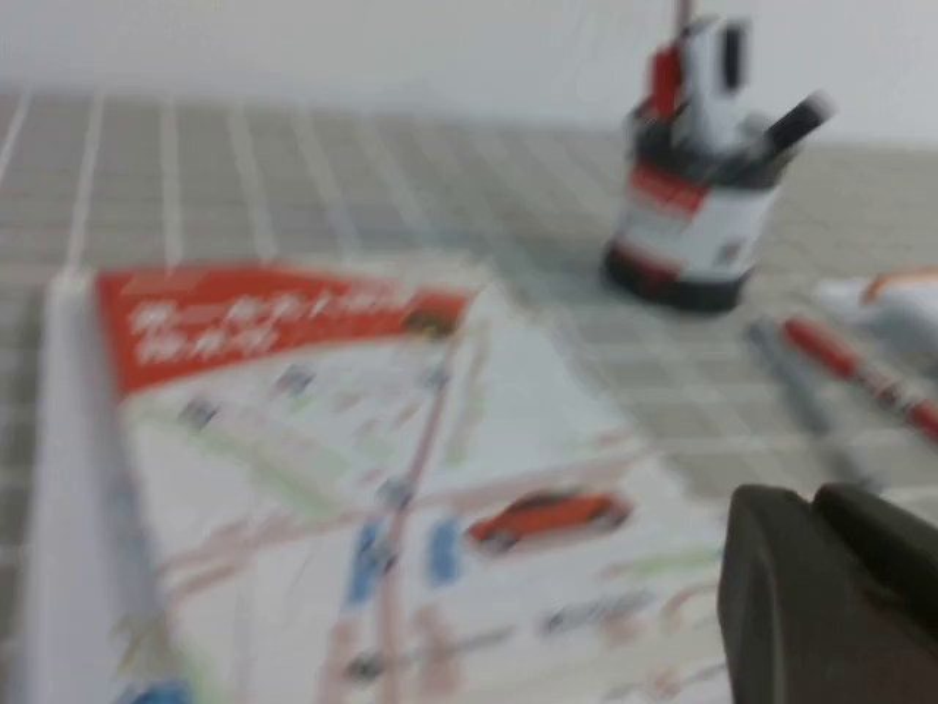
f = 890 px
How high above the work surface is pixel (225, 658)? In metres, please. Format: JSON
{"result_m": 0.035}

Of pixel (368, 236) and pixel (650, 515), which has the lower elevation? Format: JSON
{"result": "pixel (368, 236)"}

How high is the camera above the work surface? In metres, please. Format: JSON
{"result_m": 0.224}

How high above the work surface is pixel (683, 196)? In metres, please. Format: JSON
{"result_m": 0.065}

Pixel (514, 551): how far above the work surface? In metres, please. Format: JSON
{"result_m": 0.036}

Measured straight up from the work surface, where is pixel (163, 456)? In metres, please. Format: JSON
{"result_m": 0.034}

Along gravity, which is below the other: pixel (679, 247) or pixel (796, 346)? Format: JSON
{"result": "pixel (796, 346)"}

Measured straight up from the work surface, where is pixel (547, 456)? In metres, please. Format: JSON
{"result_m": 0.037}

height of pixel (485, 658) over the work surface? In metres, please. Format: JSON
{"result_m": 0.036}

